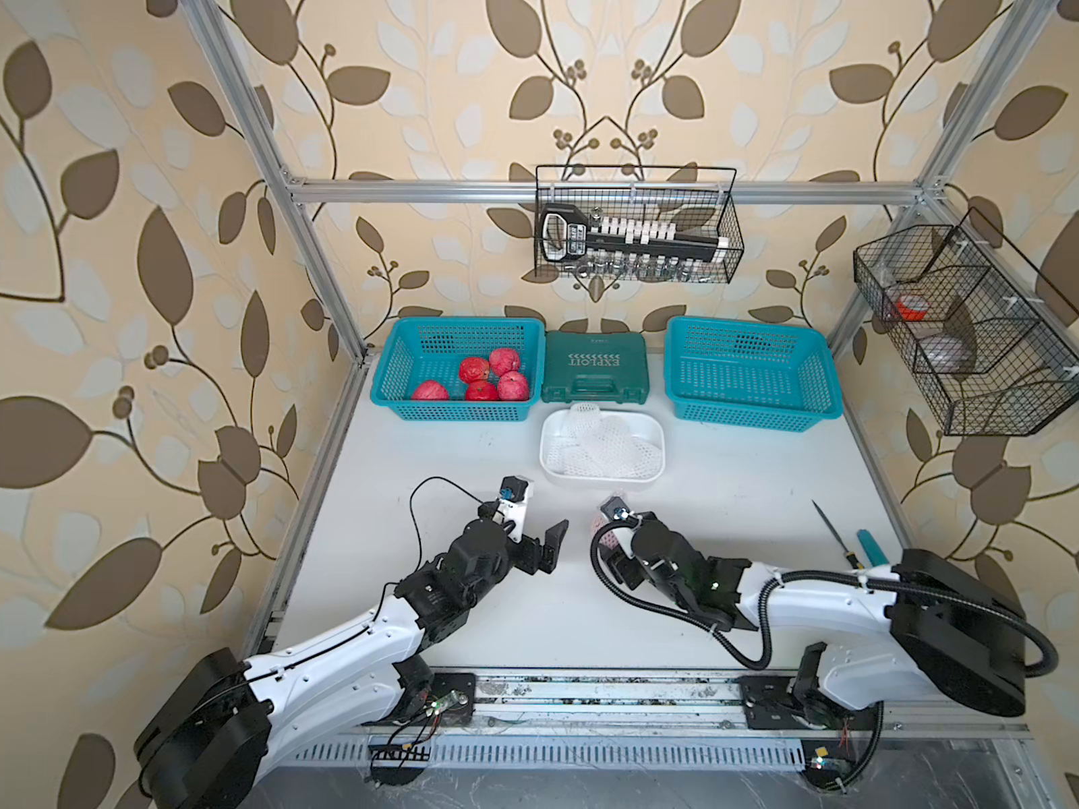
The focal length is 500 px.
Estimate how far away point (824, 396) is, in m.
1.035
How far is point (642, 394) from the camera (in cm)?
109.5
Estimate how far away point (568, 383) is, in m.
1.107
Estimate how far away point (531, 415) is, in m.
1.100
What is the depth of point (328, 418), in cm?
116.5
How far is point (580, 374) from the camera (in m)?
1.115
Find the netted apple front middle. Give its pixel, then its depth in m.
(473, 369), 1.117 m
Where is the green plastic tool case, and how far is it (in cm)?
(578, 367), 113.4 cm
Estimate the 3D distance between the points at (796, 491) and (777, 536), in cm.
12.1
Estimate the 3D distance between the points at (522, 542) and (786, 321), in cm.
85.5
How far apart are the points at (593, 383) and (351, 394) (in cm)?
59.8
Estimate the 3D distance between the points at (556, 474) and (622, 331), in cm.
44.3
